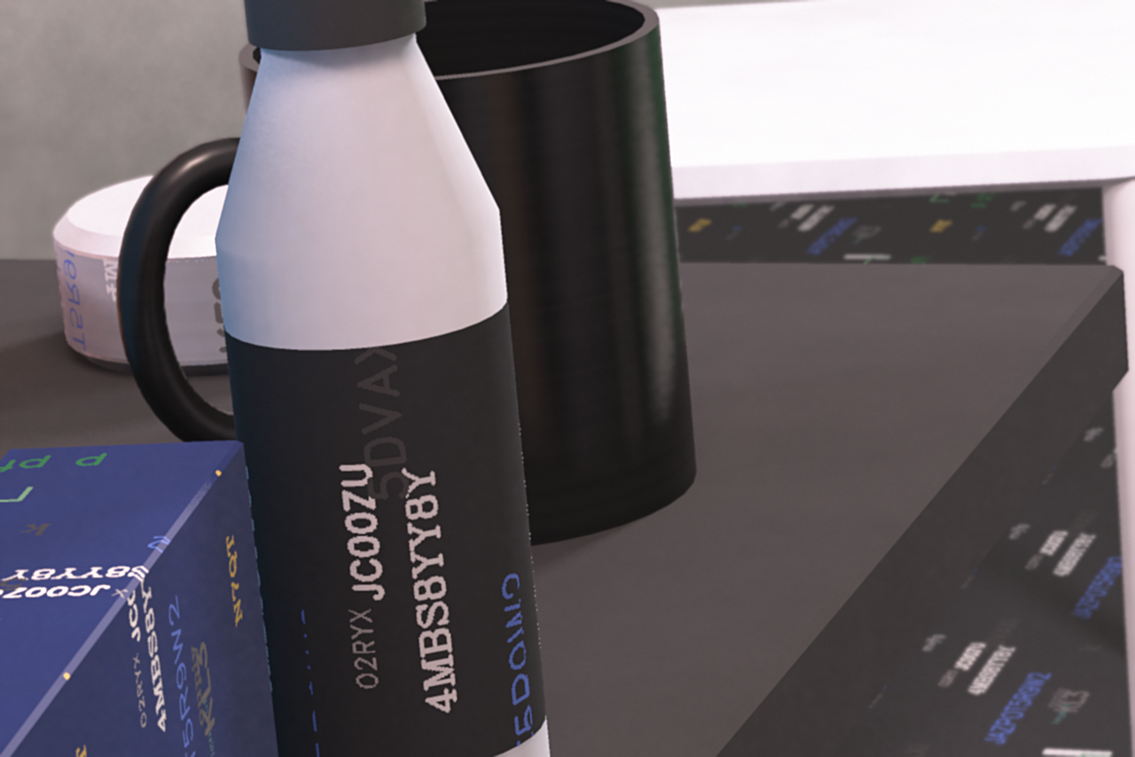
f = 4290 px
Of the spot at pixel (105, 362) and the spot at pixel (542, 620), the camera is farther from the spot at pixel (105, 362).
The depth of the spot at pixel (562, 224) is 87.9 centimeters.
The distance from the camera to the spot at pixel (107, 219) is 105.9 centimeters.
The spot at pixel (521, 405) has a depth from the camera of 88.5 centimeters.
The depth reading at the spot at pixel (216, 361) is 103.8 centimeters.
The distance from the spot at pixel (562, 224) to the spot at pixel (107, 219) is 21.3 centimeters.
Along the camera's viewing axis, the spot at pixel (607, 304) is 88.9 centimeters out.
